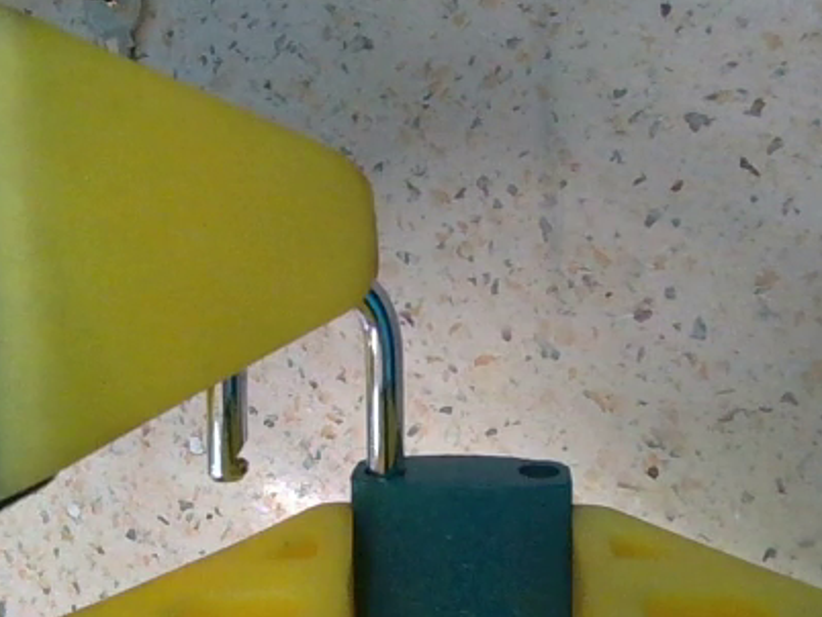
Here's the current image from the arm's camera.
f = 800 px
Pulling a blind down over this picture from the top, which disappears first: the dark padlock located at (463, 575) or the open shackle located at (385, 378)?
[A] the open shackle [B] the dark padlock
[A] the open shackle
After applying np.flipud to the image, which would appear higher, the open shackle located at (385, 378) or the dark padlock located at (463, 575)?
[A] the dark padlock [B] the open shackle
[A] the dark padlock
